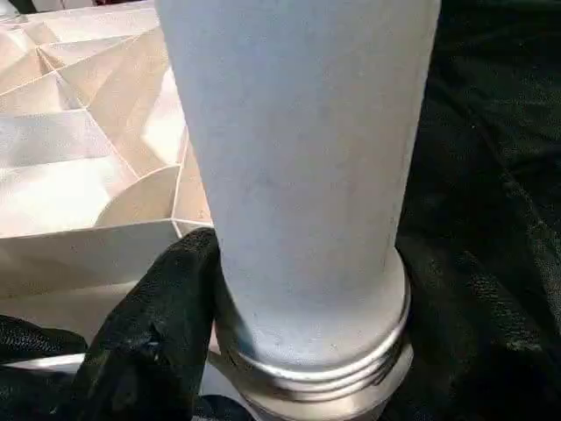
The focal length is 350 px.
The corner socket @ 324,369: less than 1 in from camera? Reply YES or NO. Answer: NO
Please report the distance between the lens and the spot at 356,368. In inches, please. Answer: 3.0 in
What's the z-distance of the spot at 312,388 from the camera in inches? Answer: 3.1 in
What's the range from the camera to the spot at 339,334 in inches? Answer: 3.0 in
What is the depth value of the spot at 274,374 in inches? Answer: 3.1 in
